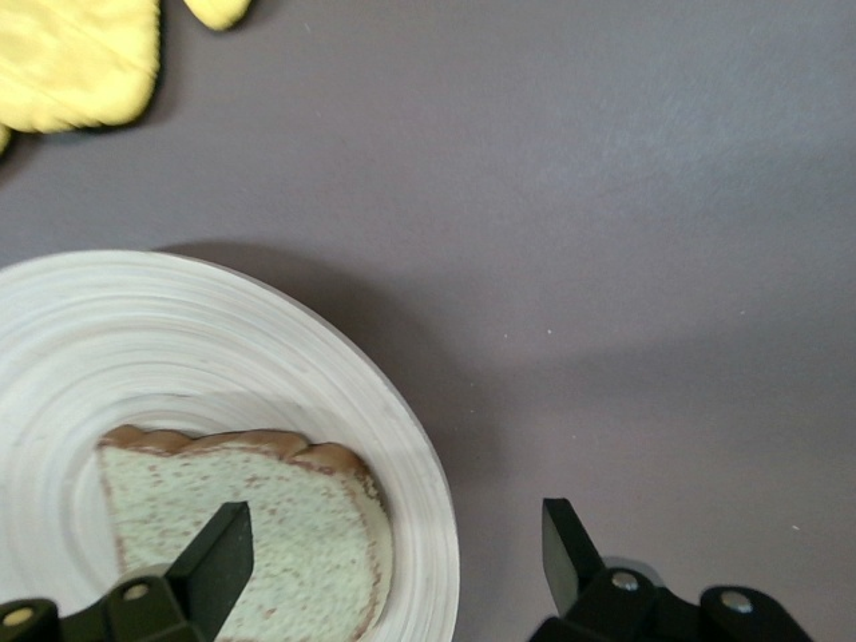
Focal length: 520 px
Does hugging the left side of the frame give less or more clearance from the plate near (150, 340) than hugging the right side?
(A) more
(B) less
B
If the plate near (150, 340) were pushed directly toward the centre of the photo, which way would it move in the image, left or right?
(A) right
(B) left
A
